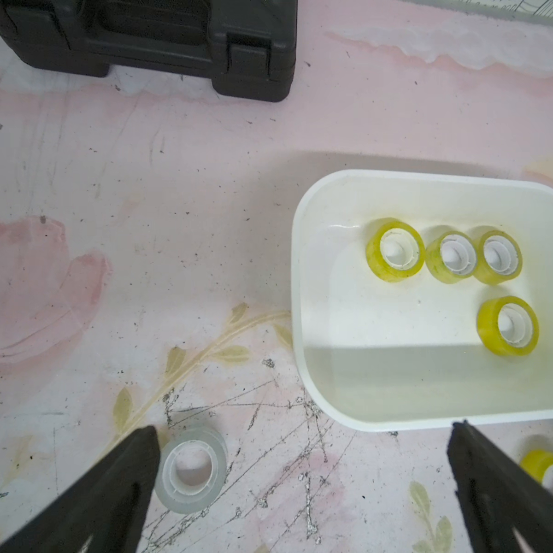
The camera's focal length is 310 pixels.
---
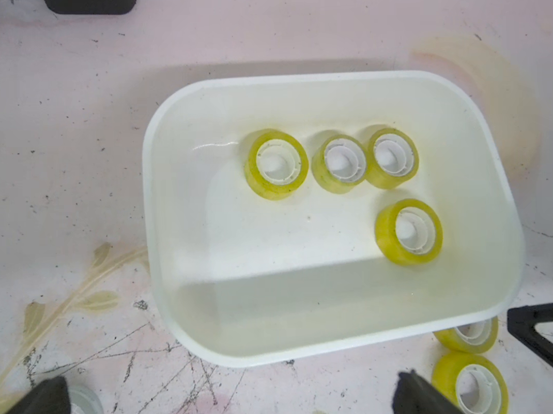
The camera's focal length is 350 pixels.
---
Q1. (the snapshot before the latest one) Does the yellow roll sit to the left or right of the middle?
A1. right

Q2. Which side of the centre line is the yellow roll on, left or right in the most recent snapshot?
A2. right

